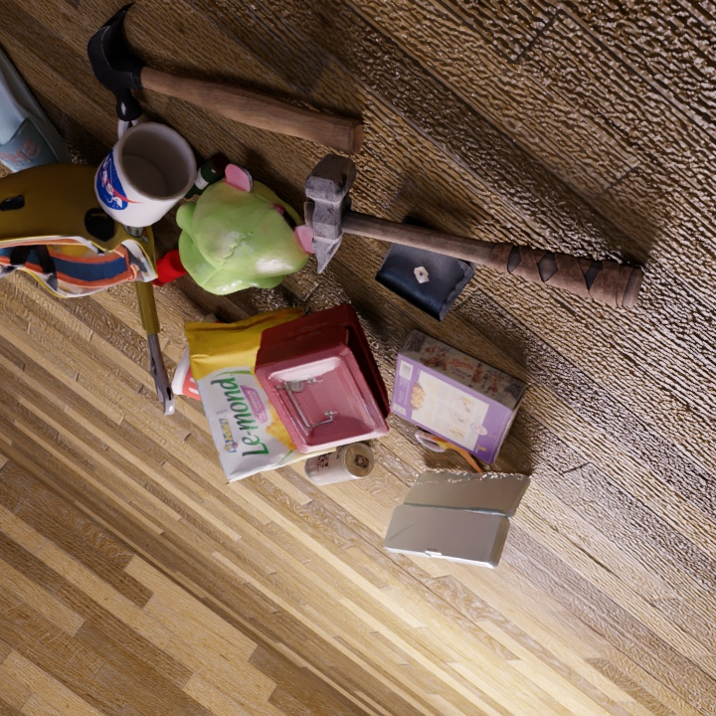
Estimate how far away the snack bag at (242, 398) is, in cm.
119.3
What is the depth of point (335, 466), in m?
1.380
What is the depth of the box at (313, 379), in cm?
110.4
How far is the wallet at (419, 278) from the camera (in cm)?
93.2
